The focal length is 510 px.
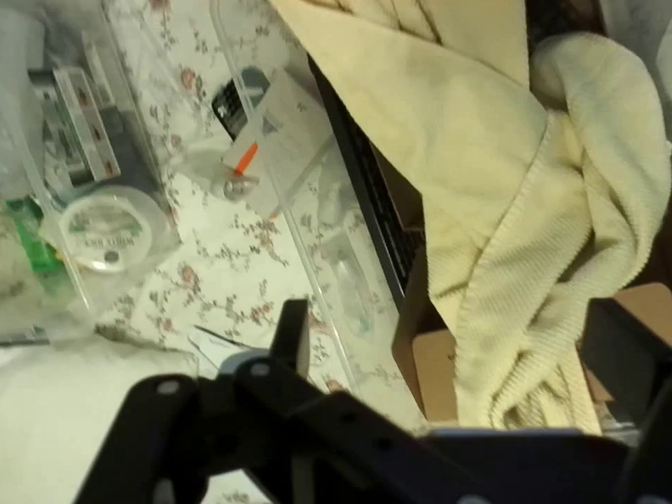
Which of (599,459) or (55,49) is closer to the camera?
(599,459)

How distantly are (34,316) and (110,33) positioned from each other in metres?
0.47

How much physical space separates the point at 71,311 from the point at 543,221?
74.3cm

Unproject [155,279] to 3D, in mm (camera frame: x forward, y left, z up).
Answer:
(952, 331, -51)

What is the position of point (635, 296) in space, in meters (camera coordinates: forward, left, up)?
(0.466, -0.277, -0.041)

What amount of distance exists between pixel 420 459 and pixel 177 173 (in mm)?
860

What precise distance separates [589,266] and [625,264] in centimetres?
3.1

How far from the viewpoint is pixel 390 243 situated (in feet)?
2.17

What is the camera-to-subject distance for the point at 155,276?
0.95 metres

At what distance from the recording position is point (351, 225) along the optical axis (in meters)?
0.77

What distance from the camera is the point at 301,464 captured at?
0.314 feet

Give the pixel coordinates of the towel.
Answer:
(496, 189)

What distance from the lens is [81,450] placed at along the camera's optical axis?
90.1cm

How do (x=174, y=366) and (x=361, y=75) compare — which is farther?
(x=174, y=366)

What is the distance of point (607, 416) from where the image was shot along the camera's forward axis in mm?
471

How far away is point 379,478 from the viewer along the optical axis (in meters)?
0.08

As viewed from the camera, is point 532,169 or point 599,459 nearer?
point 599,459

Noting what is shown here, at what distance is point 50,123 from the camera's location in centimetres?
74.9
